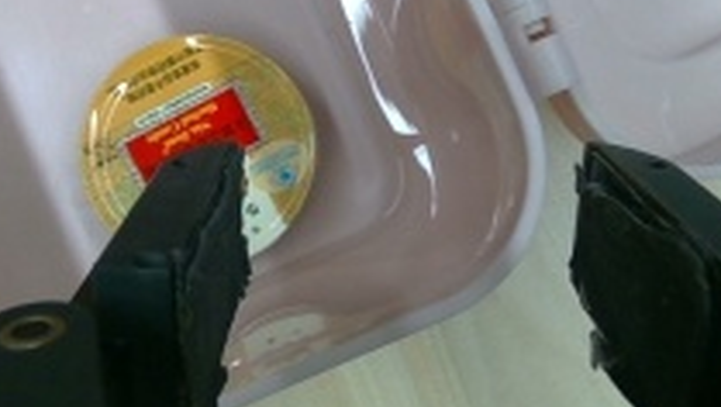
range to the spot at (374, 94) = 9.8 in
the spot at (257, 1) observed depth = 9.6 in
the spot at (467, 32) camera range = 5.1 in
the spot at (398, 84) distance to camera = 9.8 in
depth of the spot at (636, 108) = 6.0 in
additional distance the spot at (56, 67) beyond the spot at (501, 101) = 4.3 in
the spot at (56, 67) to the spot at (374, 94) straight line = 4.1 in
